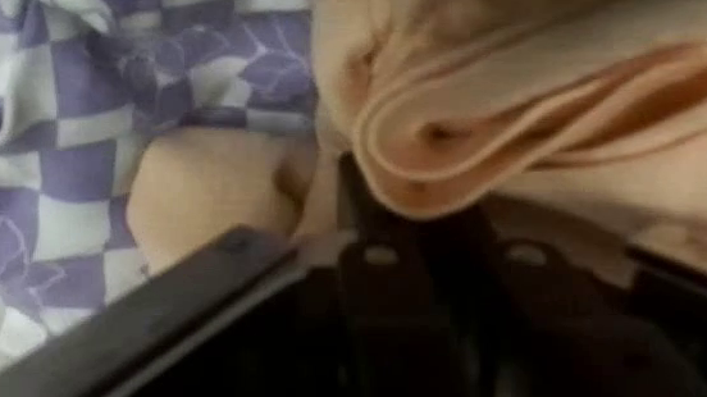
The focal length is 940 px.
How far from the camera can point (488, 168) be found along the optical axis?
139 millimetres

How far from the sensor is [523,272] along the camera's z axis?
12.3cm

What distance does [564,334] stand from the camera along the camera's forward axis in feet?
0.35

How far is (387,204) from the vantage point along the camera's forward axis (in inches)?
5.54

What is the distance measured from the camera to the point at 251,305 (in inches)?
4.50

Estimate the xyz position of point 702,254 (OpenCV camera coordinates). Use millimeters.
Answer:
(46, 7, 133)

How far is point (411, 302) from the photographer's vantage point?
0.11 m

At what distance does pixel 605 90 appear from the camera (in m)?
0.14

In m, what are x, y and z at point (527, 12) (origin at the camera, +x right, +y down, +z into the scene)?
(0.024, -0.026, 0.134)

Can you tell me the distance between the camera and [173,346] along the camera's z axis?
0.10 m

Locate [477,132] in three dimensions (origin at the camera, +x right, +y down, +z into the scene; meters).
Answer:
(0.018, -0.010, 0.139)

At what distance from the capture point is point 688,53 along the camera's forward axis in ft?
0.44

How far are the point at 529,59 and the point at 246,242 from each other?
46mm
